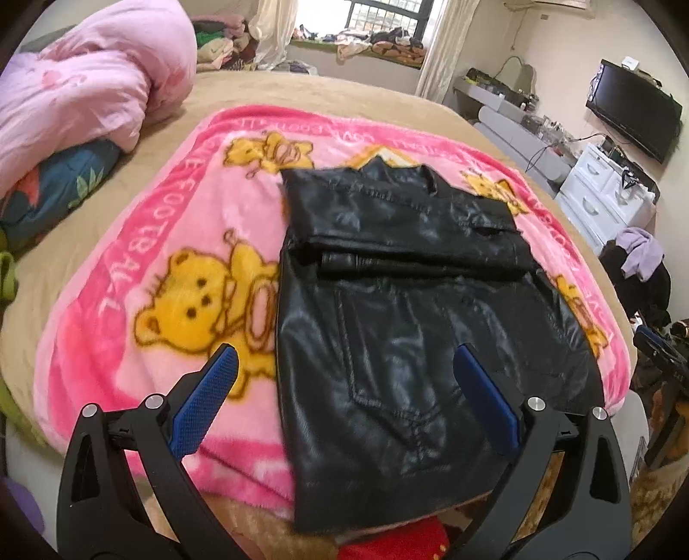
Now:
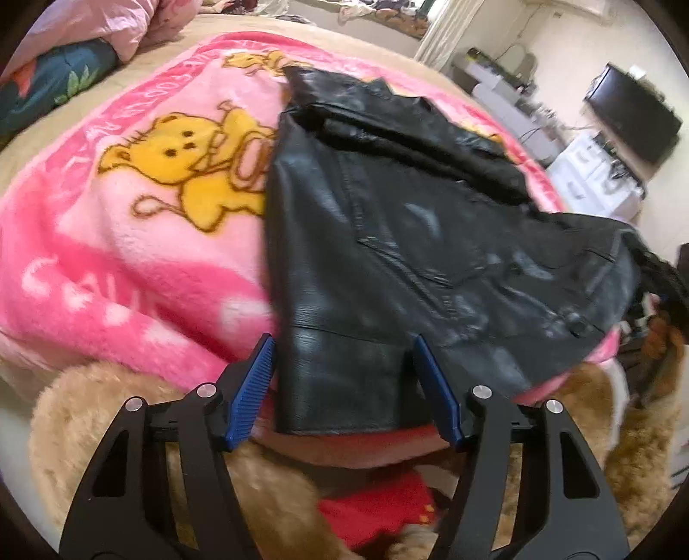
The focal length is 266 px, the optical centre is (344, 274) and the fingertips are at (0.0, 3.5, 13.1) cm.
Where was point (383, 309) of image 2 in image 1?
[362, 455]
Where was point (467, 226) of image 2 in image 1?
[455, 343]
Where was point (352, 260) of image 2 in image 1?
[342, 421]
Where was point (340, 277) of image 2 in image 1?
[332, 439]
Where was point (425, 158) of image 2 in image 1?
[422, 267]
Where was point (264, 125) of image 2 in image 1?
[267, 260]
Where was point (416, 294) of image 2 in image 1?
[391, 435]
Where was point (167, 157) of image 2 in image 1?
[190, 318]
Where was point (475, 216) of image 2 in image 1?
[466, 326]
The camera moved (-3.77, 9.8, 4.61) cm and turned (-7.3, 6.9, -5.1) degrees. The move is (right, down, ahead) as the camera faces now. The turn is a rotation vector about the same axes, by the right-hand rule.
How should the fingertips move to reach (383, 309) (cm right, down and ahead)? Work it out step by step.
Same point in image 1: (362, 455)
Lens distortion: too large to triangulate
Estimated depth ≈ 13.7 cm
Right of the camera = (x - centre x) · depth / focal length = (383 - 344) · 13.7 / 266 = 2.0 cm
Down from the camera = (y - centre y) · depth / focal length = (309 - 274) · 13.7 / 266 = 1.8 cm
Offset = (right, down, depth) - fingertips = (2.0, 1.8, 13.7) - (0.0, 3.5, 13.1) = (2.0, -1.7, 0.6) cm
Would closing now pinch that exact spot? maybe
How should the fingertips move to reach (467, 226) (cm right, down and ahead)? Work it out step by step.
Same point in image 1: (455, 343)
Lens distortion: too large to triangulate
Estimated depth ≈ 24.4 cm
Right of the camera ≈ 12.4 cm
Down from the camera ≈ -4.8 cm
Offset = (right, down, depth) - fingertips = (12.4, -4.8, 24.4) - (0.0, 3.5, 13.1) = (12.4, -8.3, 11.3) cm
Would closing now pinch that exact spot? no
